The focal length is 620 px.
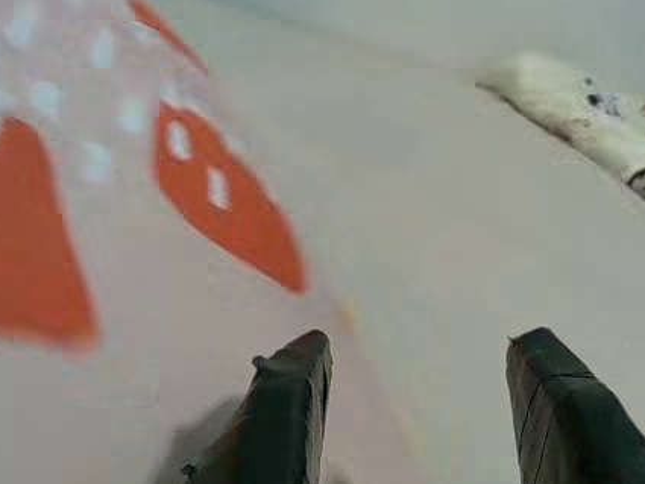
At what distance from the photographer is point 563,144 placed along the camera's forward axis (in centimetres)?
100.0

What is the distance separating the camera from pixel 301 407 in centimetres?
7.9

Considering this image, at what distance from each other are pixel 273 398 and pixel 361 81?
2.683 feet

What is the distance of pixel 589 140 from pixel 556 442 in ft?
3.304

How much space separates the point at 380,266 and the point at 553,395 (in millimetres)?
406

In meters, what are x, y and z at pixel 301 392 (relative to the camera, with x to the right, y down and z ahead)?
(-0.003, 0.020, 0.082)

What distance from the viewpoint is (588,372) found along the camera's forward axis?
88 millimetres

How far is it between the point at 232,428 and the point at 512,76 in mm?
1118

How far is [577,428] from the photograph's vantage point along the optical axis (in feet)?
0.243

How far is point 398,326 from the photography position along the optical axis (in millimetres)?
429

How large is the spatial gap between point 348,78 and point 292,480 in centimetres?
82.1

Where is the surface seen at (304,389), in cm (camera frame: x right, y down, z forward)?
(-0.2, 2.0, 8.2)

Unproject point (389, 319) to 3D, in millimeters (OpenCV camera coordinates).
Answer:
(48, 55, 432)

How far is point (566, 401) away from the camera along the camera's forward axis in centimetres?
7.9

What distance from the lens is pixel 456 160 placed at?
813 millimetres

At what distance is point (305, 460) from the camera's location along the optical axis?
0.240 ft

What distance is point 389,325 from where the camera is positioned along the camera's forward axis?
42.6 cm
